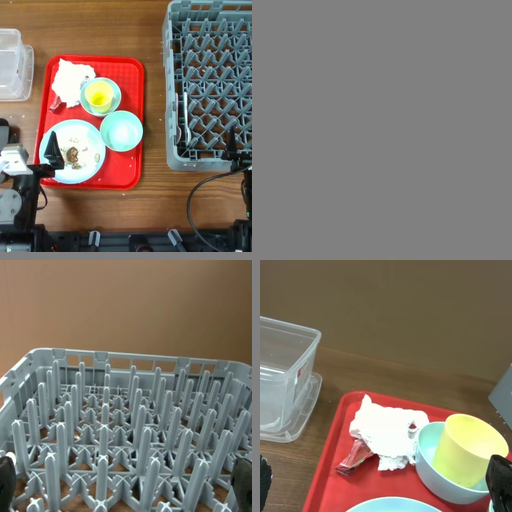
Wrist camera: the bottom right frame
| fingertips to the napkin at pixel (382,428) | 23.3 centimetres |
